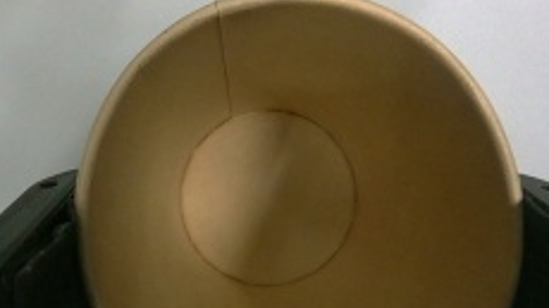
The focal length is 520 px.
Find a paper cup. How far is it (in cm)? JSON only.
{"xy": [299, 221], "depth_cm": 15.7}
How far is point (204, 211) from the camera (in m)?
0.16
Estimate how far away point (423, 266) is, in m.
0.10
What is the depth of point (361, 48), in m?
0.09
